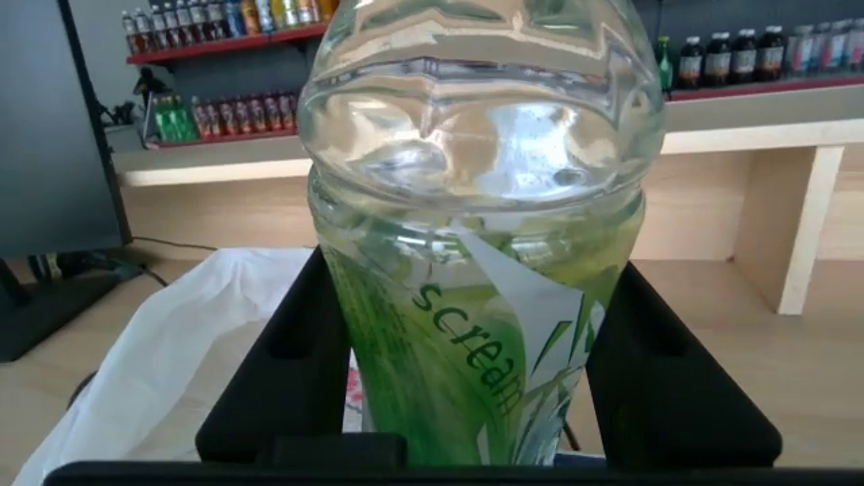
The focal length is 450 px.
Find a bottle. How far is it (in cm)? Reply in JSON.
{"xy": [691, 53], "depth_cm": 156.0}
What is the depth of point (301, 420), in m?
0.070
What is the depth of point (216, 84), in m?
2.027
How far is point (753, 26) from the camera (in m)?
1.558
